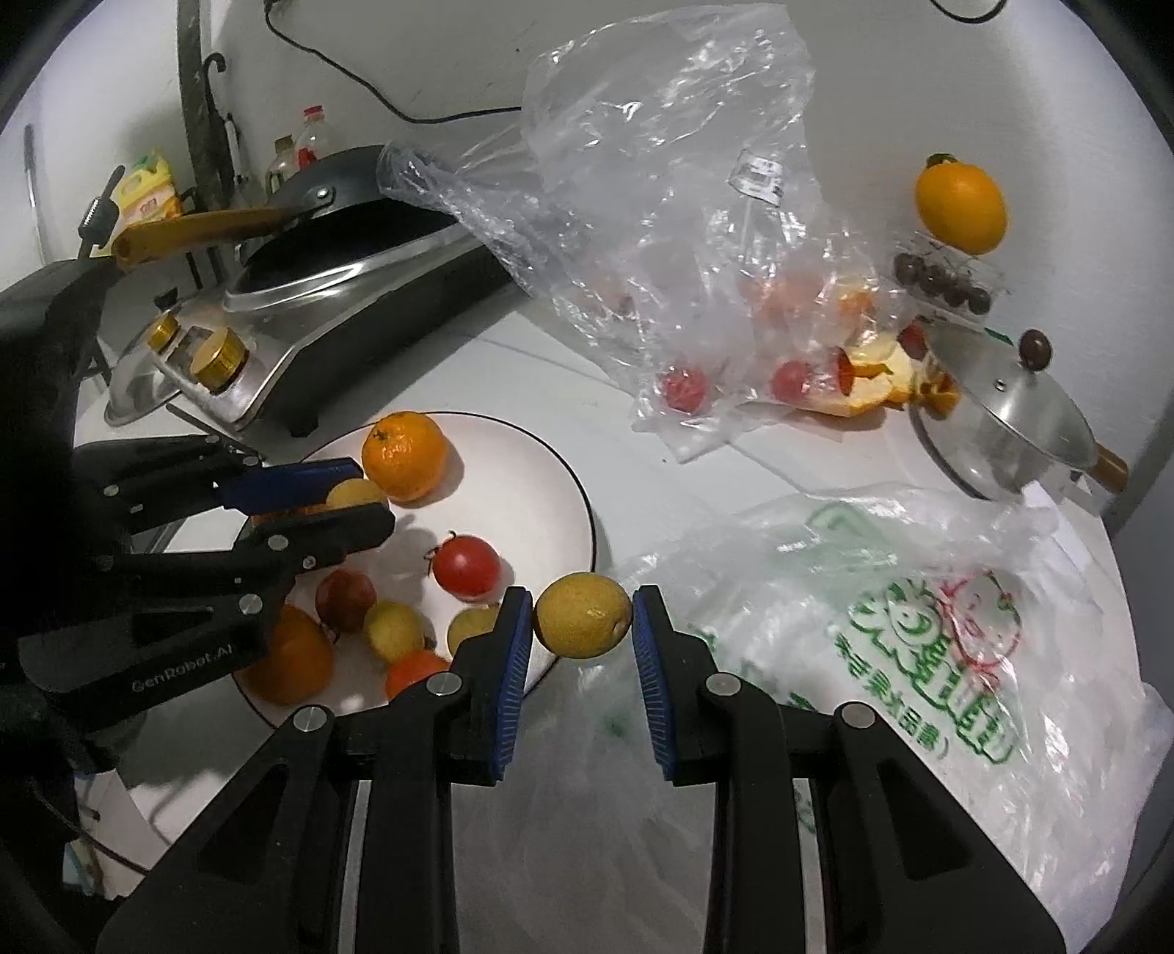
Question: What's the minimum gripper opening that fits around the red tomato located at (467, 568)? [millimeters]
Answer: The width of the red tomato located at (467, 568) is 27 millimeters.

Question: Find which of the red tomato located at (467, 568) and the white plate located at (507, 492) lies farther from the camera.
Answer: Between the red tomato located at (467, 568) and the white plate located at (507, 492), the more distant from the lens is the white plate.

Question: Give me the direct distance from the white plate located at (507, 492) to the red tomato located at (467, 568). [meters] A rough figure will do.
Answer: The red tomato located at (467, 568) lies at a distance from the white plate located at (507, 492) of about 0.06 meters.

